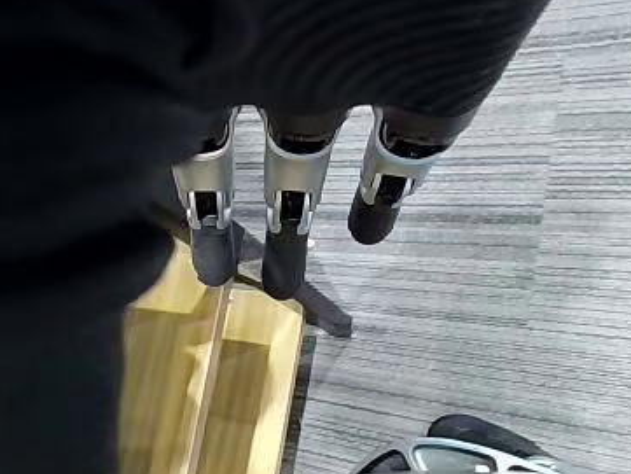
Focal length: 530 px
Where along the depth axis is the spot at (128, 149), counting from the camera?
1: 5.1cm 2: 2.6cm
1: 5.1cm
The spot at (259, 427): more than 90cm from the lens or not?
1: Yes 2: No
2: No
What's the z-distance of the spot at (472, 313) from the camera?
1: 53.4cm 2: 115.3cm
1: 53.4cm
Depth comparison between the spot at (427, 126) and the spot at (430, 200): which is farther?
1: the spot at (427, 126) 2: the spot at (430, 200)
2: the spot at (430, 200)
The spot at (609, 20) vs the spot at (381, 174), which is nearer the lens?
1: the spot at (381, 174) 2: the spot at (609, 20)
1: the spot at (381, 174)
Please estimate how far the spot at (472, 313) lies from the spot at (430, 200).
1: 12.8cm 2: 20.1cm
1: 12.8cm
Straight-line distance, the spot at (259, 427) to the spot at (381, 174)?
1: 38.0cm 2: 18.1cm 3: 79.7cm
1: 38.0cm
